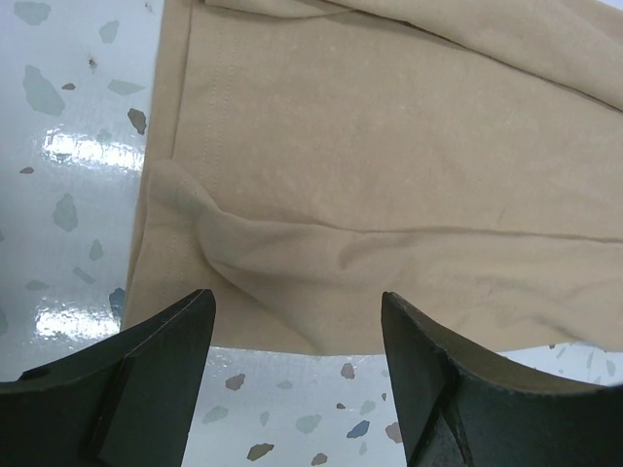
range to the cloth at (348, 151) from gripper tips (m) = 0.103
